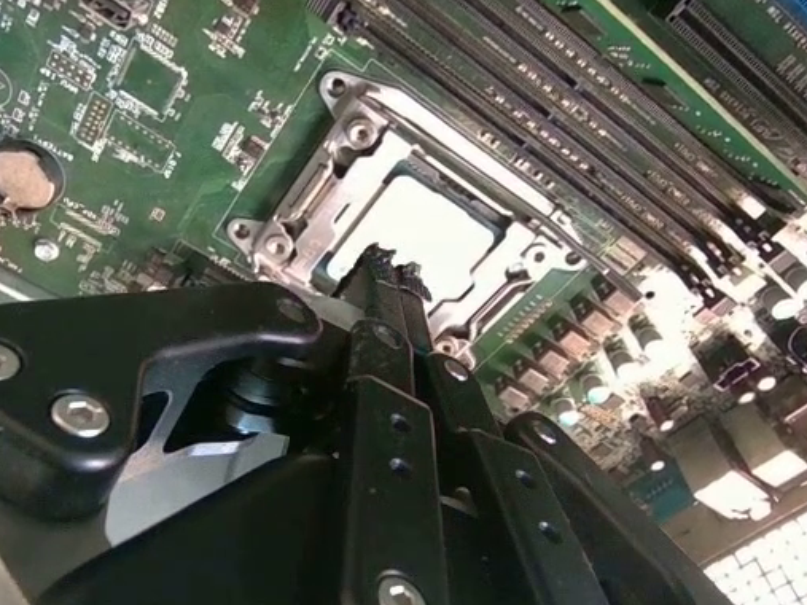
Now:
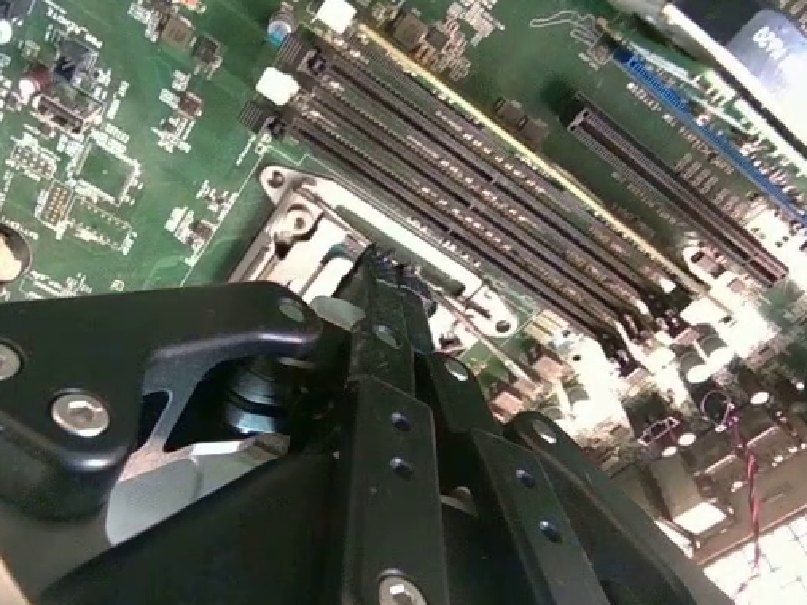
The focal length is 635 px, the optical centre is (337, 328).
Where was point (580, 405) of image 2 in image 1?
[653, 346]
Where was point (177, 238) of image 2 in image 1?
[225, 158]
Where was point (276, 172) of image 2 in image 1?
[337, 80]
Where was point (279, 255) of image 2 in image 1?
[337, 174]
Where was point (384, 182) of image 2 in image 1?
[457, 88]
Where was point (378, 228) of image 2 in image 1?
[445, 144]
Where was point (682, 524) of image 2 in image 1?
[760, 476]
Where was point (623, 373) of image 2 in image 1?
[705, 307]
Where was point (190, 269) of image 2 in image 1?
[237, 194]
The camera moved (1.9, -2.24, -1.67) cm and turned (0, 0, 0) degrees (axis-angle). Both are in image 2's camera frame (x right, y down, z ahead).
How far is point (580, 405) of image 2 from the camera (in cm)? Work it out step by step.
In image 1: (653, 346)
Lens distortion: small
Corrected for the turn = (653, 346) rotated by (0, 0, 0) degrees = (653, 346)
Parallax in x = 653 - 580 = 73 px
Pixels from centre = 653 - 337 = 316 px
Depth = (focal length · move right - pixels from centre · move ahead) / parallax = (635 · 1.9 - 316 · (-1.67)) / 73 = (1206.5 - (-527.72)) / 73 = 1734.22 / 73 = 23.8 cm
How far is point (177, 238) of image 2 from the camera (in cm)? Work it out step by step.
In image 1: (225, 158)
Lens distortion: small
Corrected for the turn = (225, 158) rotated by (0, 0, 0) degrees = (225, 158)
Parallax in y = 158 - 238 = -80 px
Pixels from centre = 158 - 328 = -170 px
Depth = (focal length · move down - pixels from centre · move ahead) / parallax = (635 · (-2.24) - (-170) · (-1.67)) / (-80) = (-1422.4 - 283.9) / (-80) = -1706.3 / (-80) = 21.3 cm
